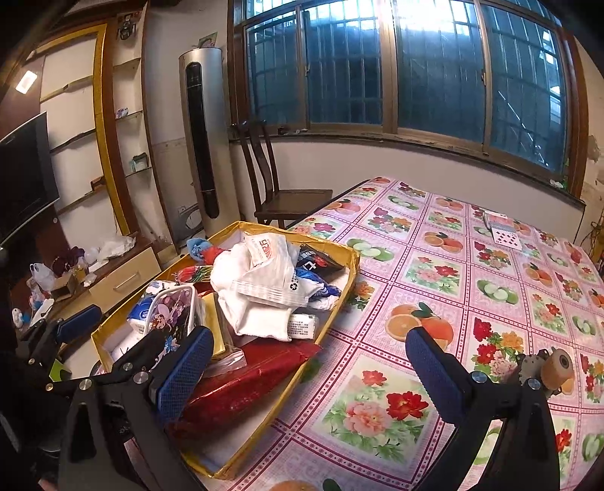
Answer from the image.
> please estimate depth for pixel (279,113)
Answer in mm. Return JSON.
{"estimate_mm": 1695}
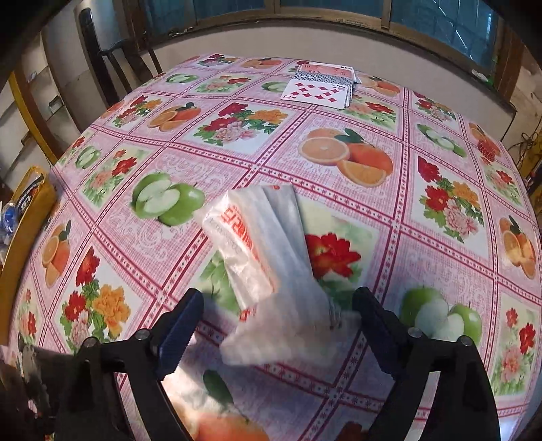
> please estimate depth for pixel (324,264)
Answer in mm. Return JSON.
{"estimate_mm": 129}
